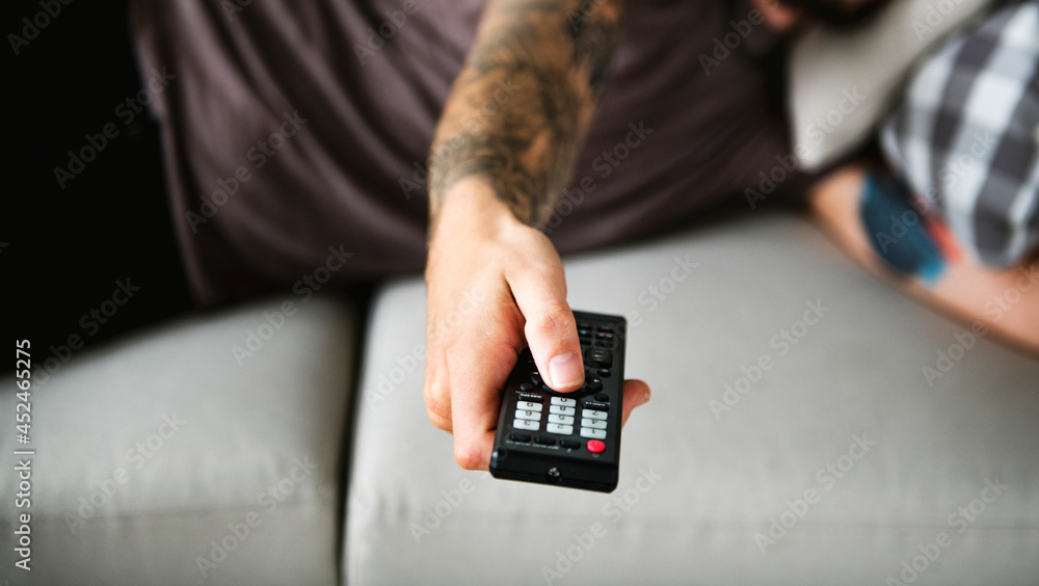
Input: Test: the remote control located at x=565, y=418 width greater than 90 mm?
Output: no
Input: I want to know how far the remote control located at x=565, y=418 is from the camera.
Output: The depth is 318 mm.
